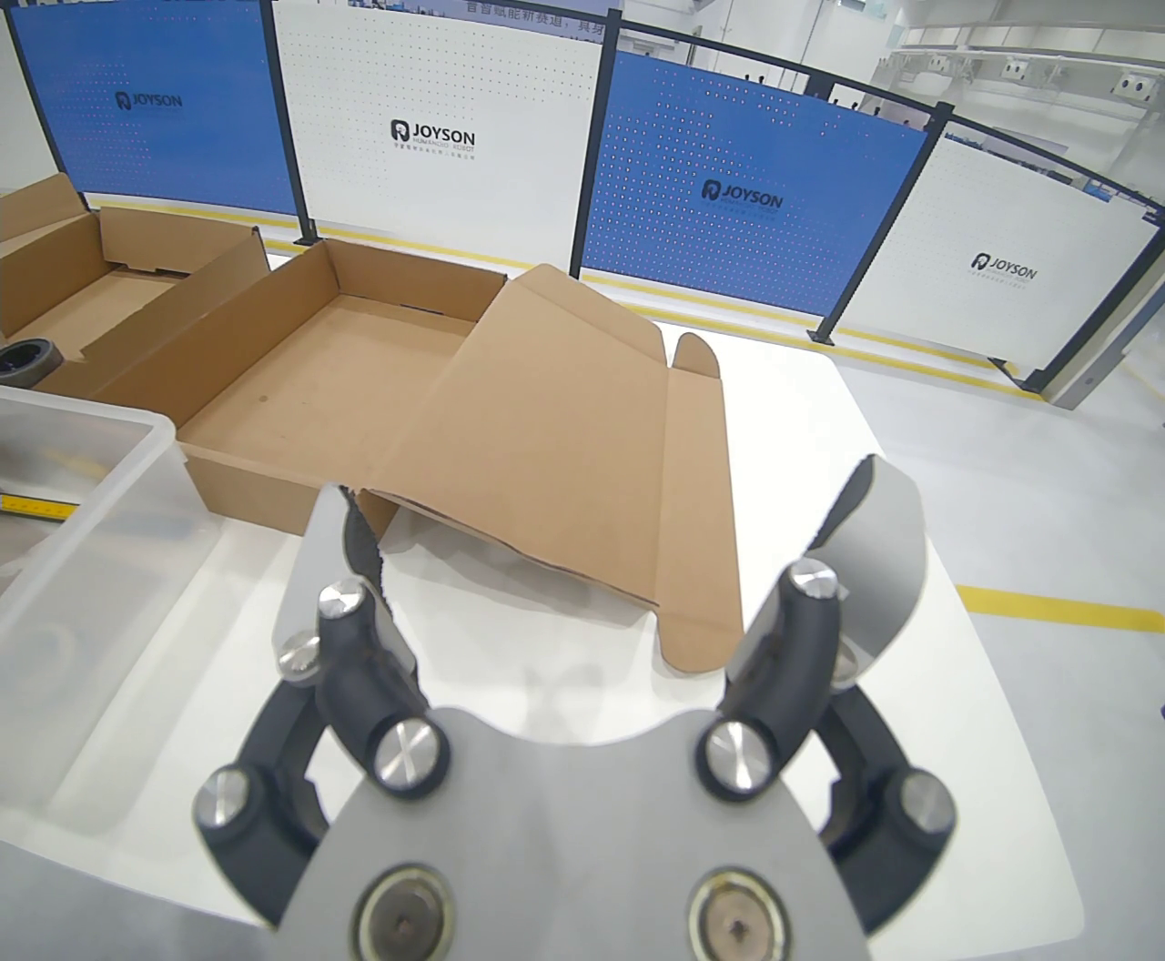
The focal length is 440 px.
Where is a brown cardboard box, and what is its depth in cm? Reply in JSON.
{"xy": [528, 411], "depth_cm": 35.2}
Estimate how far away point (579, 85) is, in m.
1.825
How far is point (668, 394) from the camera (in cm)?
47.1
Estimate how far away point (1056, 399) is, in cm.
235.7
